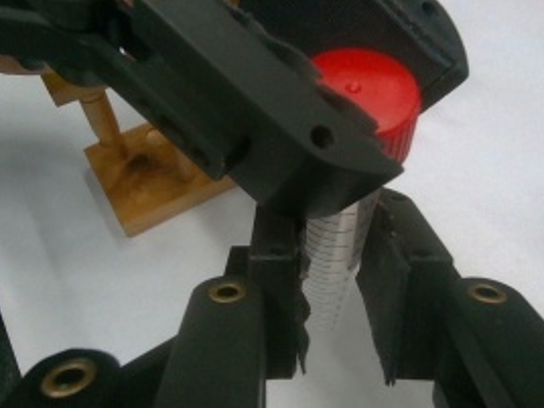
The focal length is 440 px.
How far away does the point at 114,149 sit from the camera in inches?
10.29

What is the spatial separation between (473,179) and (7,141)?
308 mm

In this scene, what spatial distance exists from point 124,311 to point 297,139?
197mm

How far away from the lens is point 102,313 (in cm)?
22.7

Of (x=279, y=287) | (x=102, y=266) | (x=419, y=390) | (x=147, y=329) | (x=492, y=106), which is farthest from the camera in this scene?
(x=492, y=106)

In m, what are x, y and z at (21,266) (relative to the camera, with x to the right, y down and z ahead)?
(-0.136, 0.034, 0.244)

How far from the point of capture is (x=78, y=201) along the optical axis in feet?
0.889

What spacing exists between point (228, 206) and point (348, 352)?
0.108 metres

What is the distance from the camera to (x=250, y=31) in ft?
0.215

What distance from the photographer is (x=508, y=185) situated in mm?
268

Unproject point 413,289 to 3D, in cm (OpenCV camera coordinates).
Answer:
(2.4, 1.4, 7.4)

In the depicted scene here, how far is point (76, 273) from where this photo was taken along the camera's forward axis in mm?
241

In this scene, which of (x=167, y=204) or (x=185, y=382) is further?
(x=167, y=204)

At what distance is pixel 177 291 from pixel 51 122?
167mm

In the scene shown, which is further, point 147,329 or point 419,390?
point 147,329

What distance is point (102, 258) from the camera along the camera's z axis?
0.246 meters

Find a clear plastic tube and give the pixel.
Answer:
(344, 252)

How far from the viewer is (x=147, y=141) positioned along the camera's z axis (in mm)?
278
